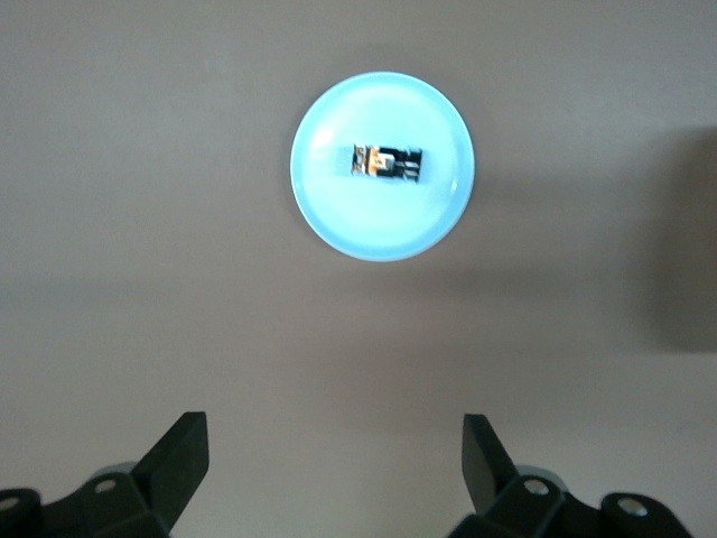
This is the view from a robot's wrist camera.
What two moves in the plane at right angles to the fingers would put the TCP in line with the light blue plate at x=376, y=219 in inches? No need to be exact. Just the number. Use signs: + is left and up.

-1, 4

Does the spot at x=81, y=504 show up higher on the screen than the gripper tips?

no

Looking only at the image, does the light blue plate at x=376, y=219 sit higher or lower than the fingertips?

higher

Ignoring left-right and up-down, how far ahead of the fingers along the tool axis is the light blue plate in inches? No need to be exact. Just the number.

12

